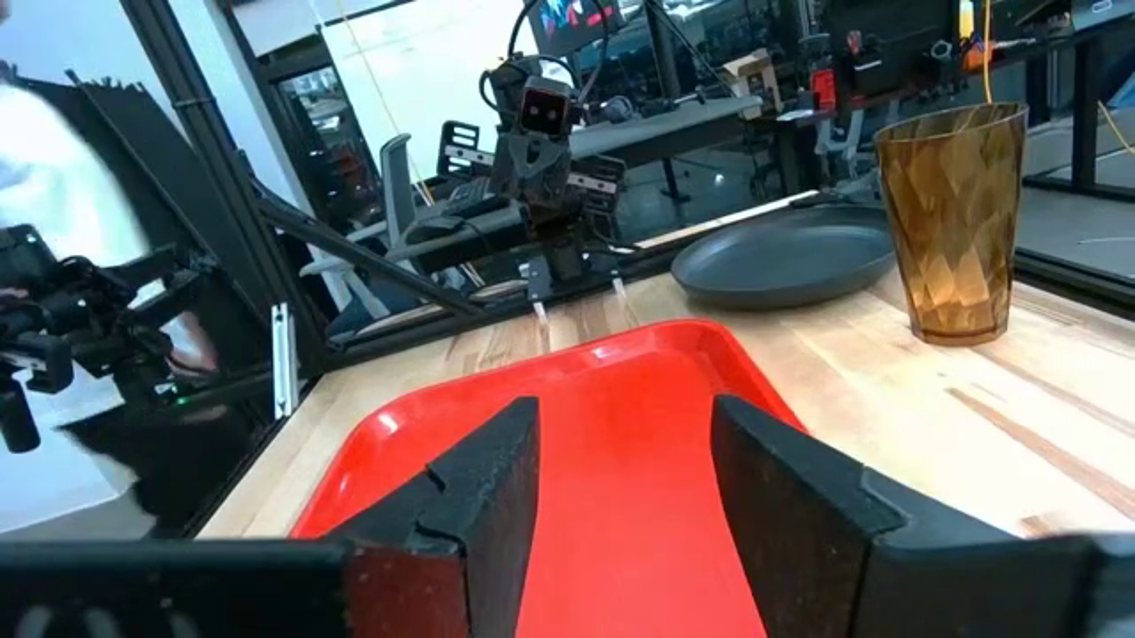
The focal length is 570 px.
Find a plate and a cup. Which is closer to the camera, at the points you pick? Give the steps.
Plate: pixel (790, 257), depth ≈ 68.9 cm
Cup: pixel (958, 220), depth ≈ 39.1 cm
Compare the depths: 39.1 < 68.9
Answer: cup
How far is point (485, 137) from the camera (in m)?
0.59
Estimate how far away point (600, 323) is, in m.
0.68
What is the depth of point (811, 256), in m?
0.67
